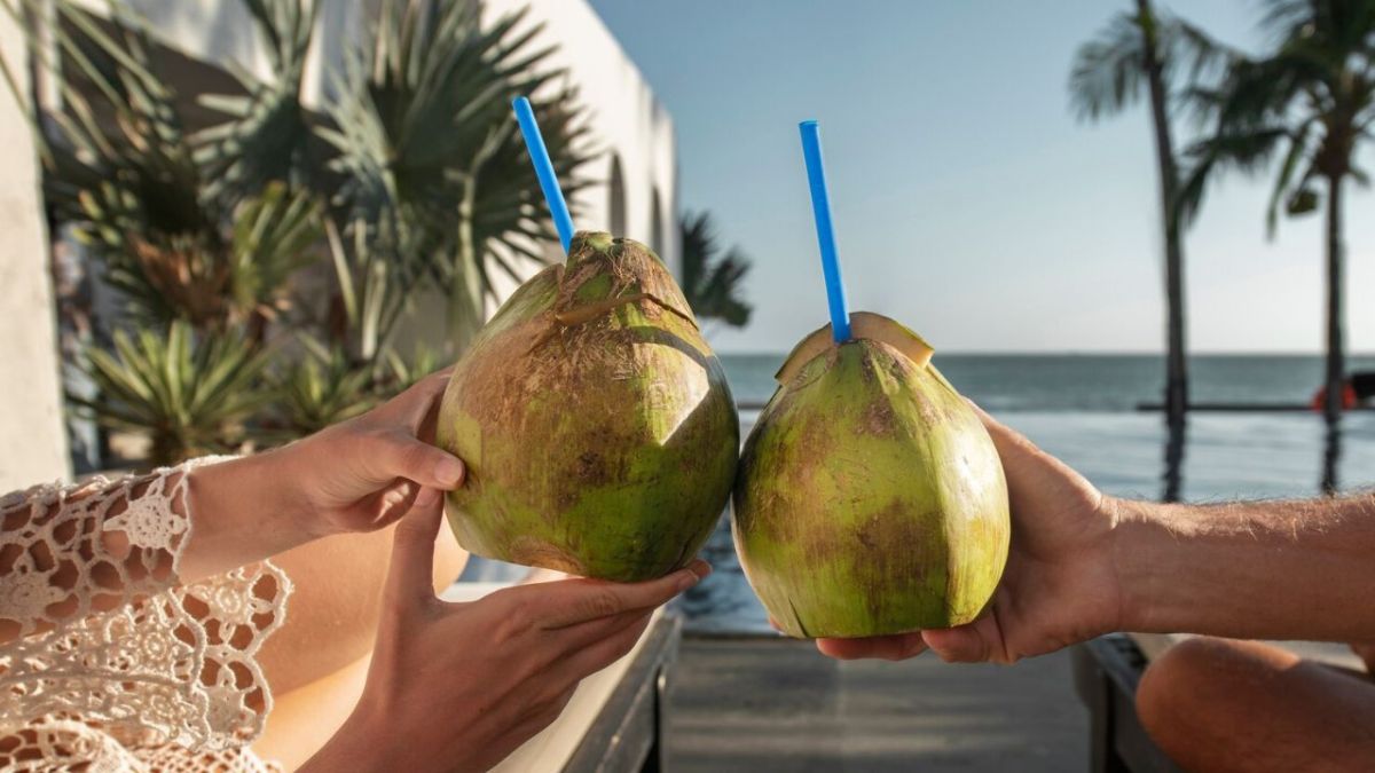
Side to side, the width of the green coconut at (591,423) is about 16cm.
Side to side, the width of the blue drinking straw at (825,231) is about 1cm.
Side to side, the width of the coconut with blue straw at (866,476) is about 14cm.
Measured in 3D, the distance from the blue drinking straw at (825,231) to the coconut with blue straw at (866,476) is 15cm.
A ruler laid along the coconut with blue straw at (866,476) would read about 28cm.
In this image, the depth of the coconut with blue straw at (866,476) is roughly 73cm.
